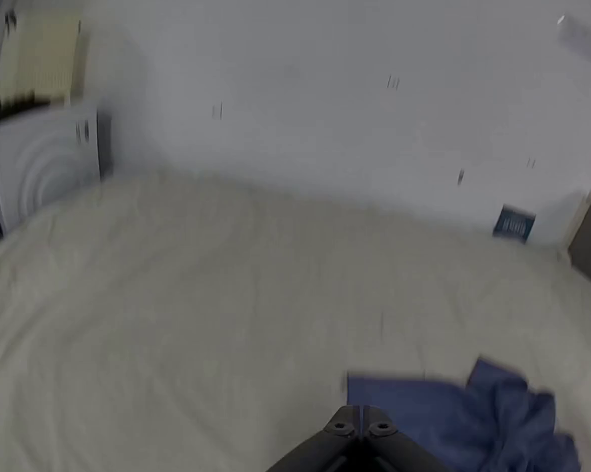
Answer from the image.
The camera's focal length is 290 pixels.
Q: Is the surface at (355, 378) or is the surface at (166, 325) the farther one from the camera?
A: The surface at (166, 325).
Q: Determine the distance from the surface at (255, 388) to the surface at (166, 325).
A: 17.2 cm.
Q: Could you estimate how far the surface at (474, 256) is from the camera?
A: 70.4 cm.
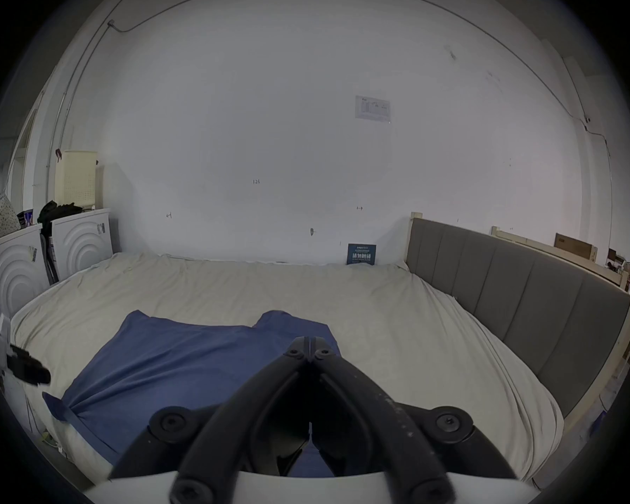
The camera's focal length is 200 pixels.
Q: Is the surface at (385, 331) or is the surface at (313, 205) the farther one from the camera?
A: The surface at (313, 205).
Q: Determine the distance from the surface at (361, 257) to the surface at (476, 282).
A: 73.1 cm.
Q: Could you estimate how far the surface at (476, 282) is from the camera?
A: 51.9 cm.
